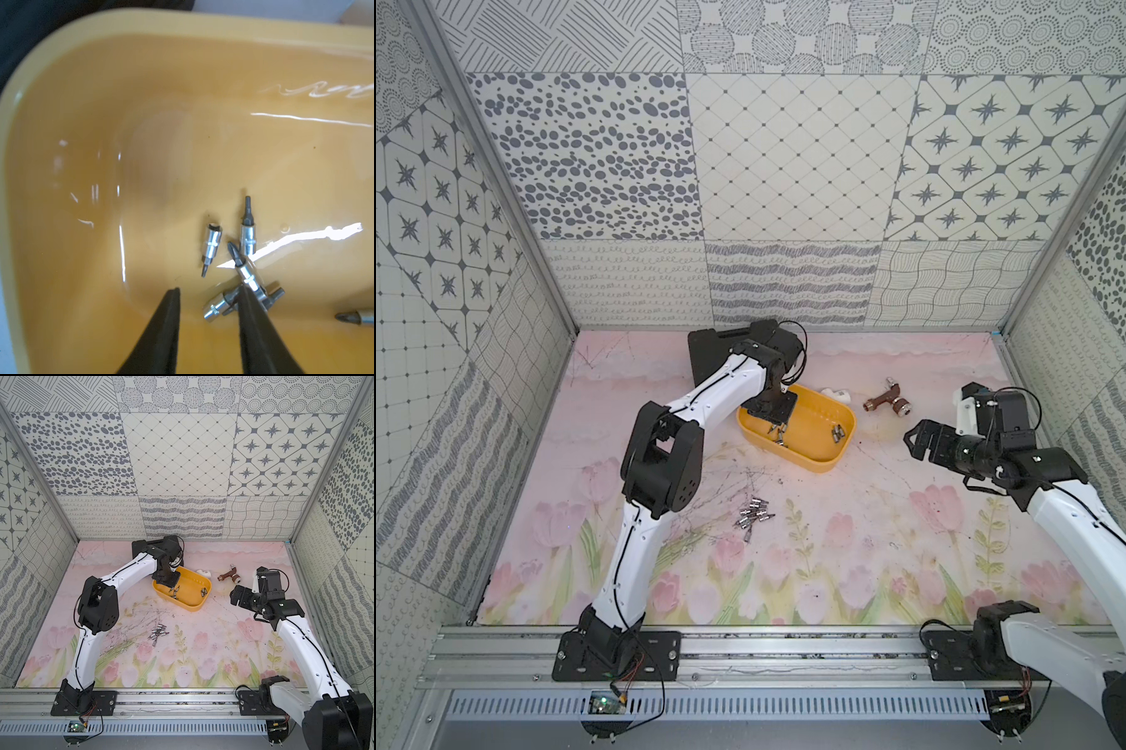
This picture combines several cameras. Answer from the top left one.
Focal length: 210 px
(1) how much do we translate the arm in the plane at right angles to the fingers to target the storage box at (10, 129)
Solution: Left: 2.3 in, then up: 2.9 in
